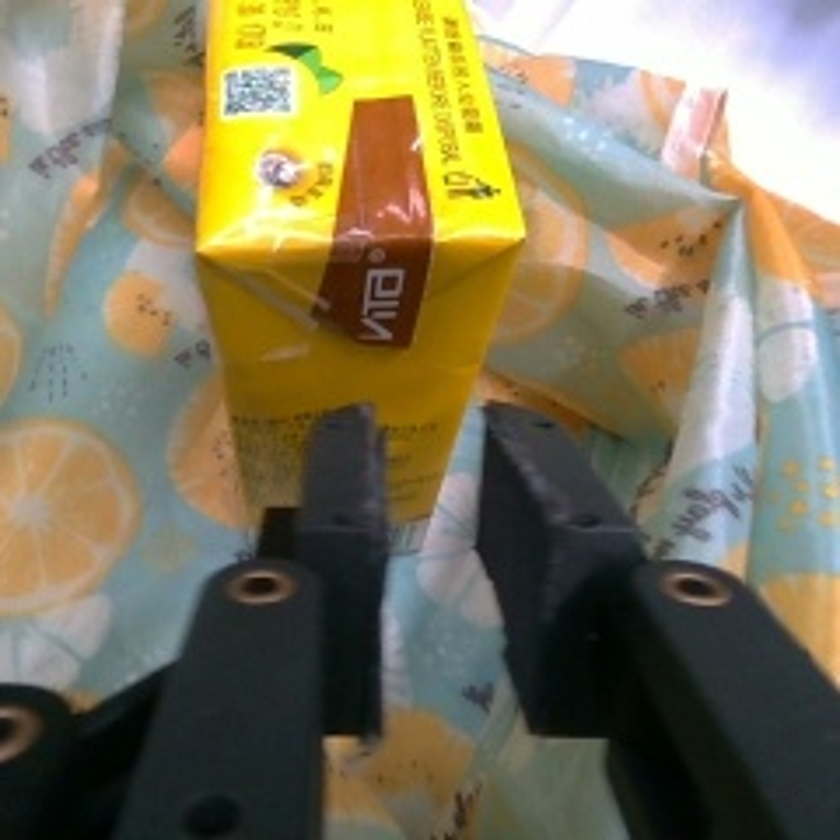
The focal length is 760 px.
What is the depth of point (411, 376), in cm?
9.4
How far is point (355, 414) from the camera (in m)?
0.10
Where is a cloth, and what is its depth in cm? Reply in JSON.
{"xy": [1, 547], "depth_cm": 17.4}
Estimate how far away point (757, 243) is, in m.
0.14
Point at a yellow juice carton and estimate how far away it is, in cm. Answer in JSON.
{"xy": [362, 218], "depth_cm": 9.1}
